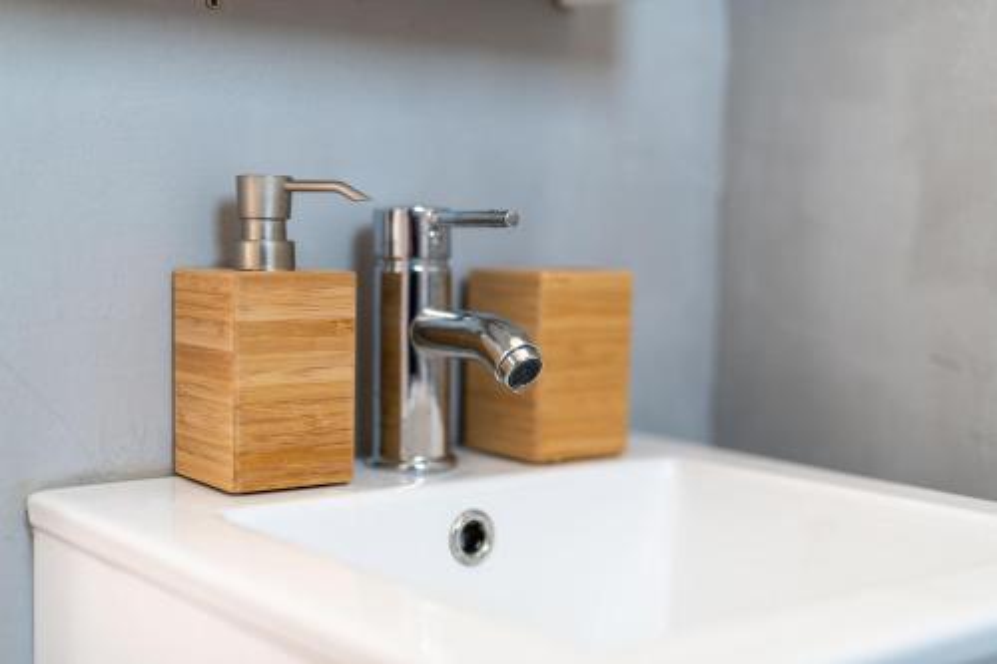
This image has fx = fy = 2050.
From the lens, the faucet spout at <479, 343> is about 112.0 centimeters away.
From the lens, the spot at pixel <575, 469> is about 120.7 centimeters away.
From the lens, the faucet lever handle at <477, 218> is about 114.8 centimeters away.
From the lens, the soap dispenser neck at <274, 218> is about 112.6 centimeters away.
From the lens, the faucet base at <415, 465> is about 118.3 centimeters away.
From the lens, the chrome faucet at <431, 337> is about 116.7 centimeters away.
